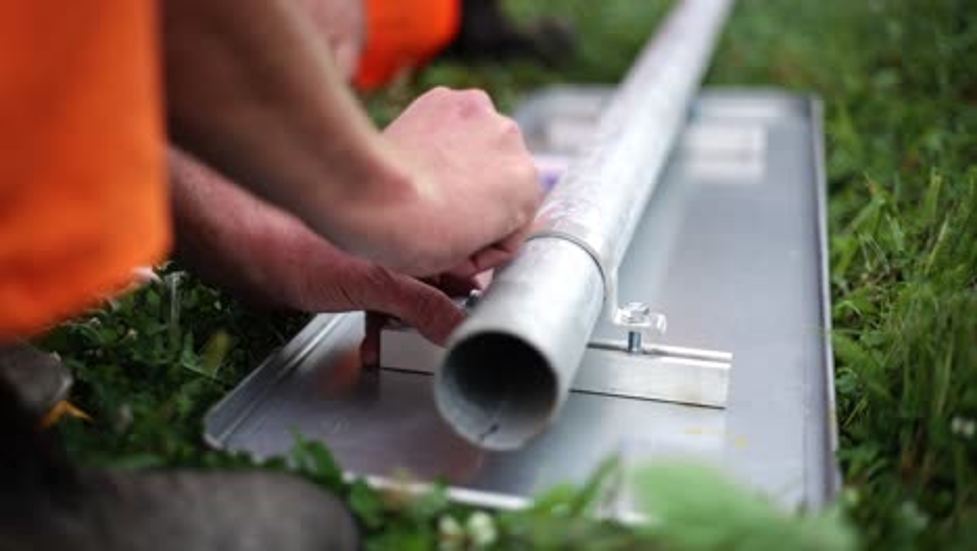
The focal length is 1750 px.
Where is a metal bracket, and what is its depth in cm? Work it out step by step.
Location: (602, 362)
Edge pixels: (380, 345), (727, 374)
Span in pixels = sqrt((727 - 380)^2 + (374 - 345)^2) = 348 px
Actual span ≈ 17.9 cm
Distance = focal length * actual span / span in pixels = 1750 * 17.9 / 348 = 90.0 cm
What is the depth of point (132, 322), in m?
0.938
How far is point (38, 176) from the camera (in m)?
0.662
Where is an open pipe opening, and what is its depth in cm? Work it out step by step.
Location: (495, 391)
Edge pixels: (443, 366), (550, 416)
Span in pixels = sqrt((550 - 443)^2 + (416 - 366)^2) = 118 px
Actual span ≈ 5.5 cm
Distance = focal length * actual span / span in pixels = 1750 * 5.5 / 118 = 81.6 cm
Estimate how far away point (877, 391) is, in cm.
89.0
